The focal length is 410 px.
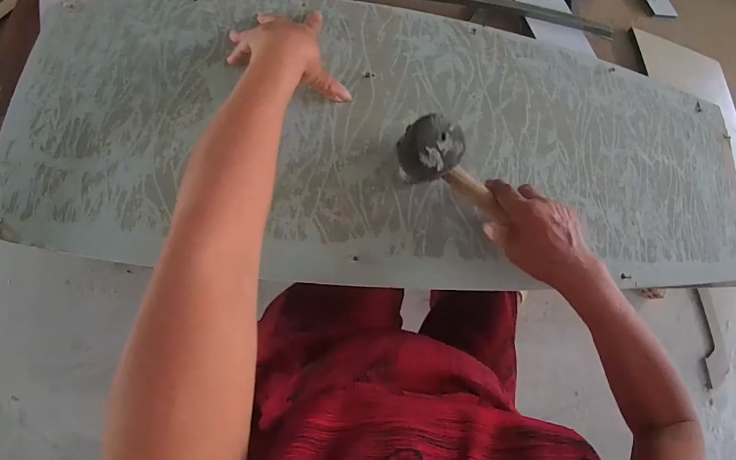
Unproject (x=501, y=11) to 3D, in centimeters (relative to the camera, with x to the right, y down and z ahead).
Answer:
(20.8, -34.4, 55.8)

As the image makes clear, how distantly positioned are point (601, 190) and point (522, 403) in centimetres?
74.7

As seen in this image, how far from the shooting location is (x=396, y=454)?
0.216m

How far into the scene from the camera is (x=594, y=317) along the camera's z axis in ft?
1.093

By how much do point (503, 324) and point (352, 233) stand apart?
30.4cm

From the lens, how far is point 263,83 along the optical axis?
316 mm

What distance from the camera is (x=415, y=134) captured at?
14.28 inches

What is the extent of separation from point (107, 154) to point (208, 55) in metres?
0.168

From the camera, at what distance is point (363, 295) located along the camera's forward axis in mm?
558

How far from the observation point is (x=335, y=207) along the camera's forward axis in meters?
0.423

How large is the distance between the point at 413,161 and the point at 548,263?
15.8 centimetres

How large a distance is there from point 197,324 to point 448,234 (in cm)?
29.7

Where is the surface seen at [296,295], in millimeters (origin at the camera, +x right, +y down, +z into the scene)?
(-96, 88, 546)

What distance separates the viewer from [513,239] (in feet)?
1.255

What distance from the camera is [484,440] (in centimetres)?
24.2

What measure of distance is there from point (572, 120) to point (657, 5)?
1.620 ft

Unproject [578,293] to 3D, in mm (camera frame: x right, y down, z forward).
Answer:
(192, 61, 340)

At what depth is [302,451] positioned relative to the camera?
0.659ft
